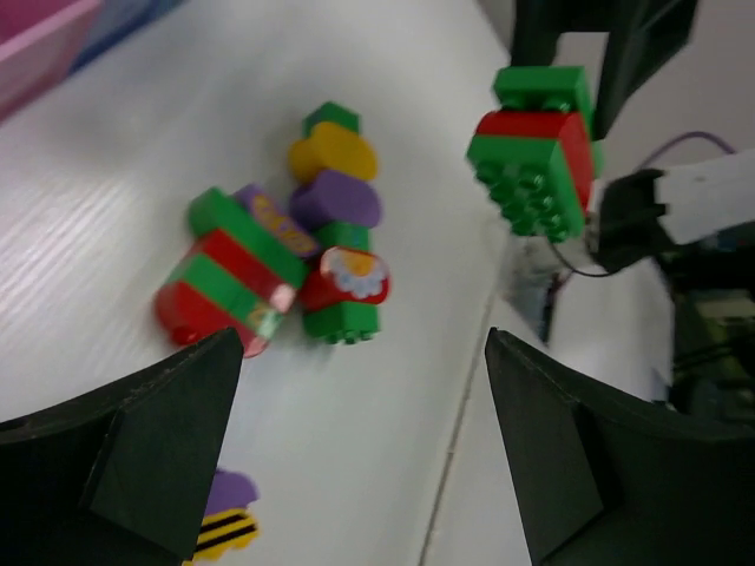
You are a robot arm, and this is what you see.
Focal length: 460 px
Prompt: If the gripper picked up the green brick located at (214, 211), would it bring it closer to the camera or farther from the camera to place it at the narrow pink bin located at (43, 32)?
A) farther
B) closer
Response: B

Prompt: what side of the gripper is the green brick located at (214, 211) on, horizontally speaking, in this image?
A) right
B) left
Response: B

Prompt: Which vertical direction in the image is the green brick located at (214, 211) from the narrow pink bin located at (43, 32)? Pick up or down.
A) down
B) up
Response: A

